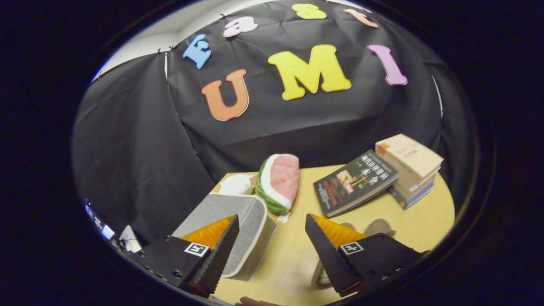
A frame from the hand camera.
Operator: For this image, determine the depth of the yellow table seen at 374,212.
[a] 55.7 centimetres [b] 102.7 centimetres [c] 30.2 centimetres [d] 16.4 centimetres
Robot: c
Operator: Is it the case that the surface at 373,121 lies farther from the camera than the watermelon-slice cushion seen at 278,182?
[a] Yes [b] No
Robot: a
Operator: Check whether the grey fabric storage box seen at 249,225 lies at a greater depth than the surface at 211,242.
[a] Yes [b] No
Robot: a
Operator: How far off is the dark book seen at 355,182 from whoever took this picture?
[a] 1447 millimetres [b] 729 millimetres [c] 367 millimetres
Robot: c
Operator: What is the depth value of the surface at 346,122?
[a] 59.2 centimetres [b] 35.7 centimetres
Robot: a
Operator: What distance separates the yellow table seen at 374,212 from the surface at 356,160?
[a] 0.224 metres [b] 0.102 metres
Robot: a
